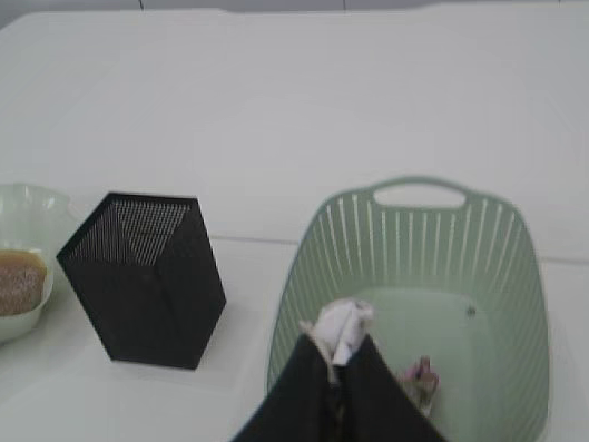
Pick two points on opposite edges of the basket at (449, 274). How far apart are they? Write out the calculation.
Real span: about 17.0 cm
Edge pixels: (296, 256), (549, 362)
Span in the image = sqrt((549 - 296)^2 + (362 - 256)^2) = 274 px
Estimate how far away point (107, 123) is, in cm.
72.8
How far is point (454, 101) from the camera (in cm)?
68.6
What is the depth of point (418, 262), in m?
0.445
